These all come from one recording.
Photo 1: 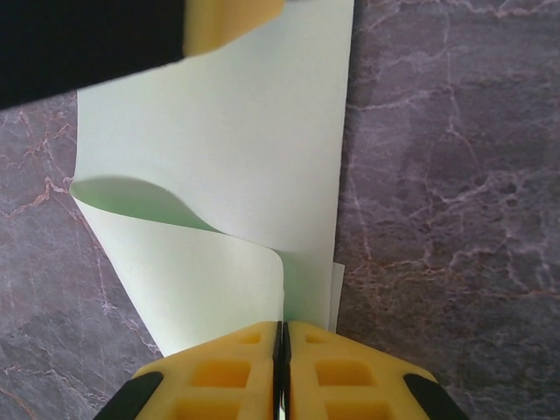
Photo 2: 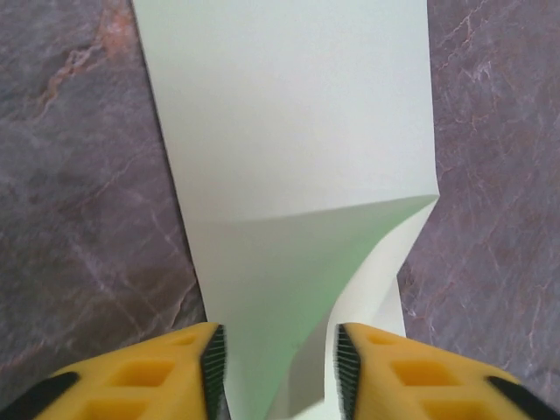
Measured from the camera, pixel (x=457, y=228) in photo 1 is 7.0 centimeters away.
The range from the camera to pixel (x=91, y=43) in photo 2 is 9.2 centimeters.
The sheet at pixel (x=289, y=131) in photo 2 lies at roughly 12.7 centimeters from the camera.
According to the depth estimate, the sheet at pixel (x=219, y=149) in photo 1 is 9.3 centimeters from the camera.
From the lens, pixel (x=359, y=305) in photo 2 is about 14.9 centimeters away.
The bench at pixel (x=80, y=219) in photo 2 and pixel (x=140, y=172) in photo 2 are 2.1 centimeters apart.
